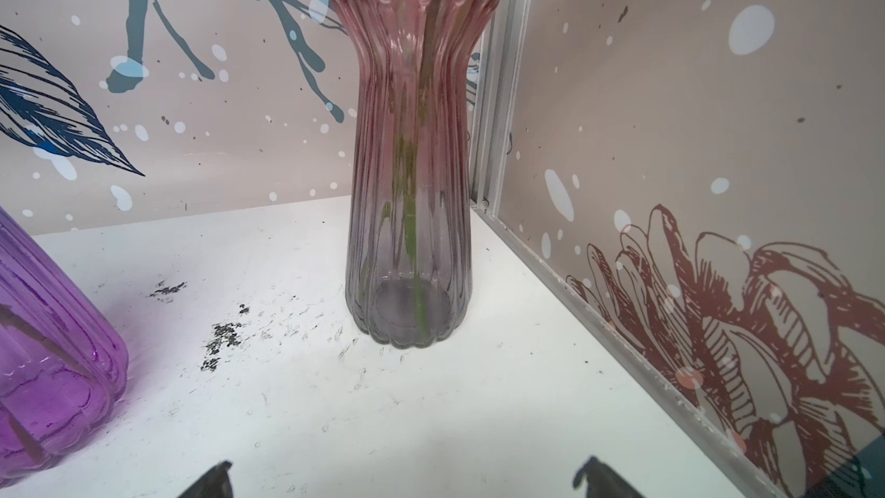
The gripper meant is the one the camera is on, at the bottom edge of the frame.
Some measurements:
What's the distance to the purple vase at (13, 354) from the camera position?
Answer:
Around 6.7 in
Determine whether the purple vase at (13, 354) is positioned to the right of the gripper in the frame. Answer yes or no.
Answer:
No
